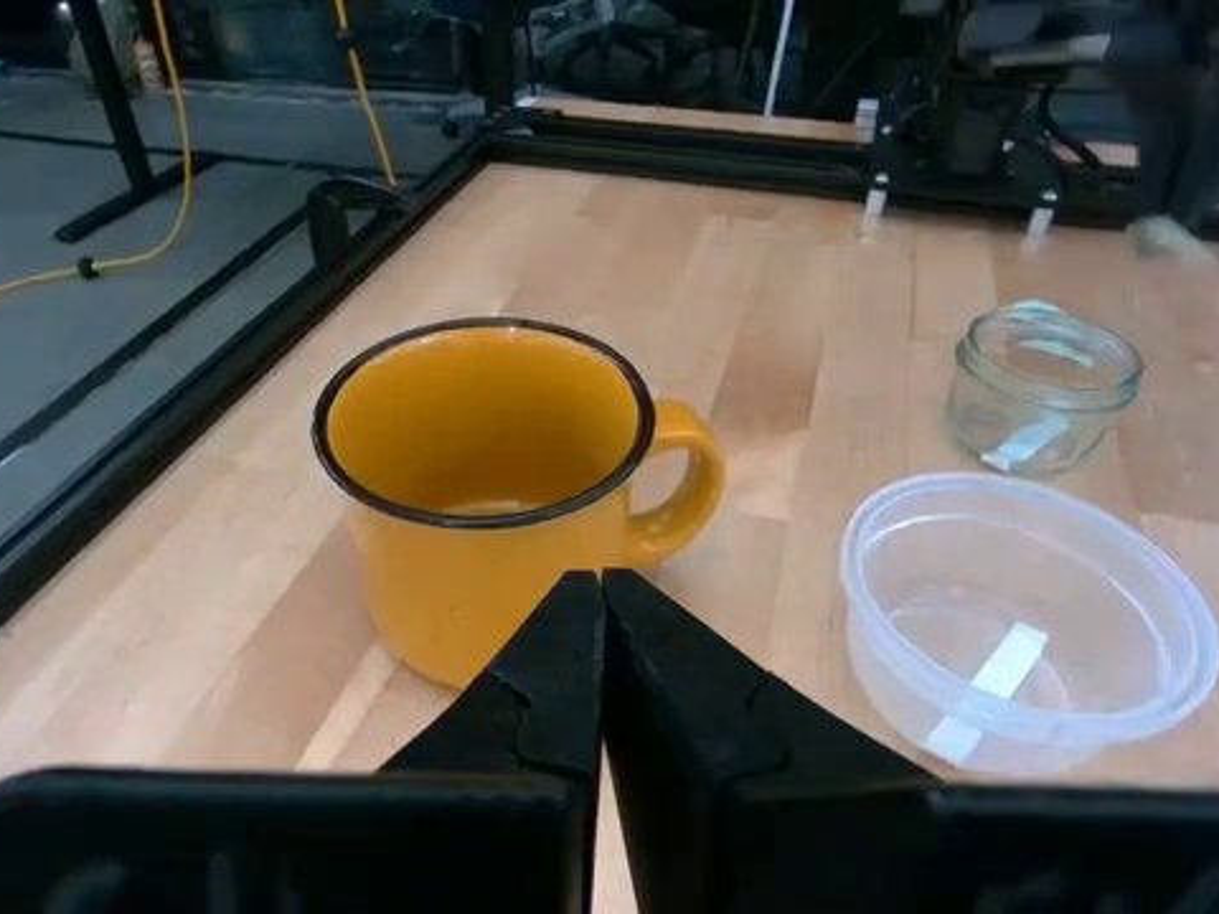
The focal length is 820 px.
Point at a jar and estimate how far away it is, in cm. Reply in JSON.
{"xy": [1045, 379], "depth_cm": 37.8}
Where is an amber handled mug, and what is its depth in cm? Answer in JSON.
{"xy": [493, 422], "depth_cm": 32.3}
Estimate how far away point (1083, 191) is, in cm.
55.9
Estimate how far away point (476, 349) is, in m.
0.310
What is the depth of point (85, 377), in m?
1.976
